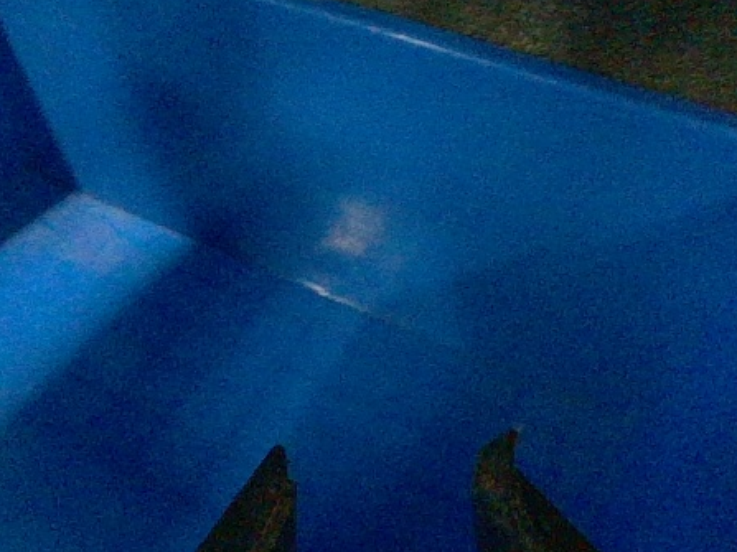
<question>In three-dimensional space, how far apart are the surface at <419, 340> and the big blue container seen at <117, 323> (cm)? Just the number.</question>
<answer>17.2</answer>
<question>which of the surface at <419, 340> and the surface at <568, 266> does the camera see from farther away</question>
<answer>surface at <419, 340></answer>
<question>Can you tell how far the big blue container seen at <117, 323> is from the camera (cm)? Just the number.</question>
<answer>36.7</answer>
